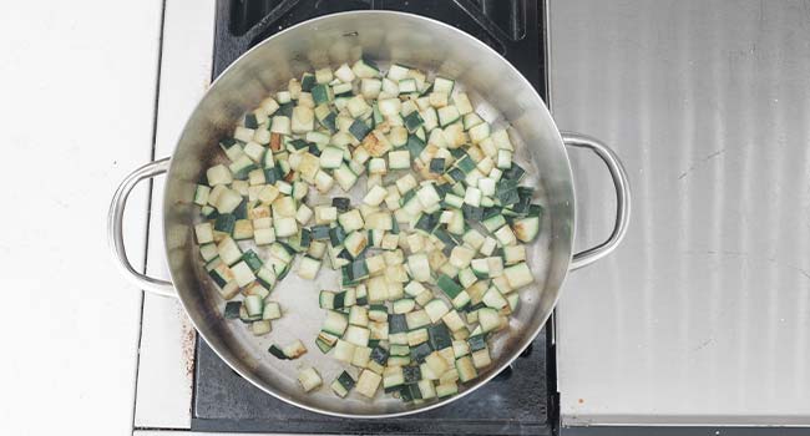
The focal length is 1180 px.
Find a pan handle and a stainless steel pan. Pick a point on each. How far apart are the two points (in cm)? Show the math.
Pan handle: at (119, 226), depth ≈ 92.9 cm
Stainless steel pan: at (297, 292), depth ≈ 103.2 cm
Difference in the image plane ≈ 14.3 cm
Depth difference = 103.2 − 92.9 = 10.3 cm
Distance = √(difference in the image plane² + depth difference²) = √(14.3² + 10.3²) = 17.6 cm
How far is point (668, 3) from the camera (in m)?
1.050
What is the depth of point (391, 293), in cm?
102.4
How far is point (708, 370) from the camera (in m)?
0.995
